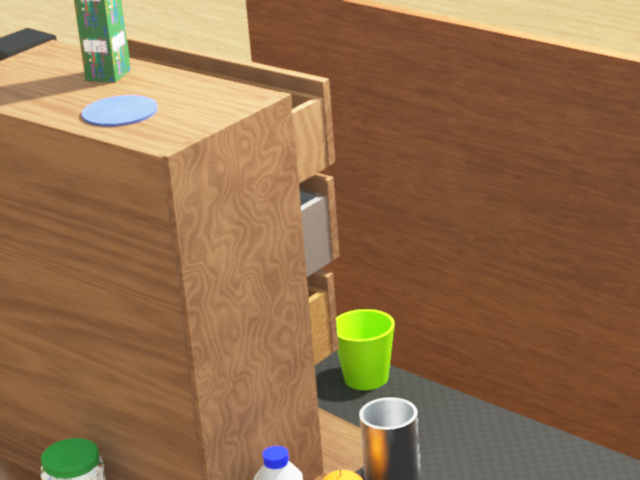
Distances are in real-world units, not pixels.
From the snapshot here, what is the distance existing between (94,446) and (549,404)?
0.774 meters

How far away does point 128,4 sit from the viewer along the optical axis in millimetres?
6291

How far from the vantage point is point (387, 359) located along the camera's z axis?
90.01 inches

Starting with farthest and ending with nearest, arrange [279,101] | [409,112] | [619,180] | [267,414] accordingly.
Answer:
[409,112] → [619,180] → [267,414] → [279,101]

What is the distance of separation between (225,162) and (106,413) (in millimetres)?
384

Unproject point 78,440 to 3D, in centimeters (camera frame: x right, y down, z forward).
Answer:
(-29.9, 24.8, 201.9)

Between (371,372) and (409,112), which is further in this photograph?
(409,112)

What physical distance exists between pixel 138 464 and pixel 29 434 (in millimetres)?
208

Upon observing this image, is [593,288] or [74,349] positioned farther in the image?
[593,288]

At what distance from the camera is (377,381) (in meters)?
2.291

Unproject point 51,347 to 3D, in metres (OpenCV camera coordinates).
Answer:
(-0.333, 0.133, 2.027)

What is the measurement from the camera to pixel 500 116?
91.04 inches

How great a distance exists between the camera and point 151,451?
1977mm

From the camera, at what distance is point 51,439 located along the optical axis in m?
2.110

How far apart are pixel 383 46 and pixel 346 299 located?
0.474 m

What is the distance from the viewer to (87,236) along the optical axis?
6.200 feet

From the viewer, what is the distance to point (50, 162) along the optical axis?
1.879 metres

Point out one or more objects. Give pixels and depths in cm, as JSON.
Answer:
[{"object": "jar", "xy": [72, 461], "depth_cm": 197.8}, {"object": "mug", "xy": [390, 440], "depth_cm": 201.4}]
